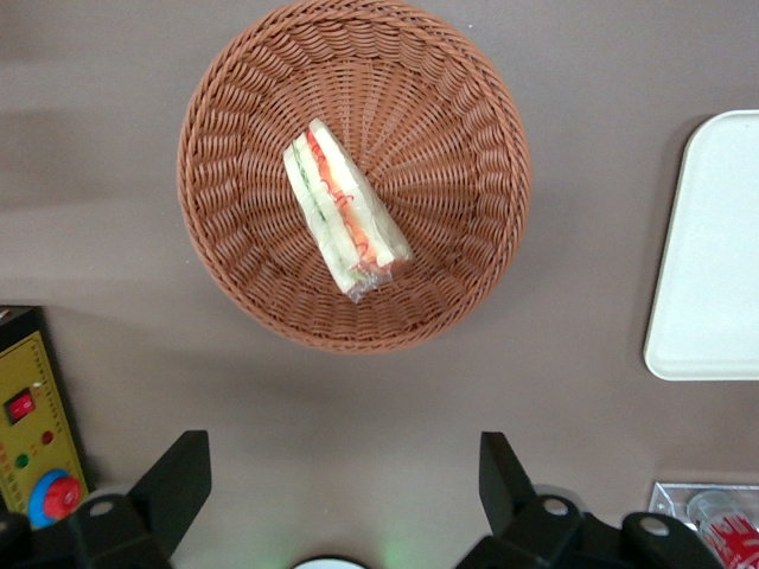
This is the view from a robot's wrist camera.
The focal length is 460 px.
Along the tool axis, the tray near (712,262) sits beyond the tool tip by 0.287 meters.
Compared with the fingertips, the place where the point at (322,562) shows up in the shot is lower.
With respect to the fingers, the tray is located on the right.
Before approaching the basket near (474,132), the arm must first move 0.092 meters to the right and 0.148 meters up.
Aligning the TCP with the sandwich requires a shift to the left.
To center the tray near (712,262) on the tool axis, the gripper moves 0.333 meters to the right and 0.032 meters up.
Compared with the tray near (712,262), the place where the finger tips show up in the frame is lower.
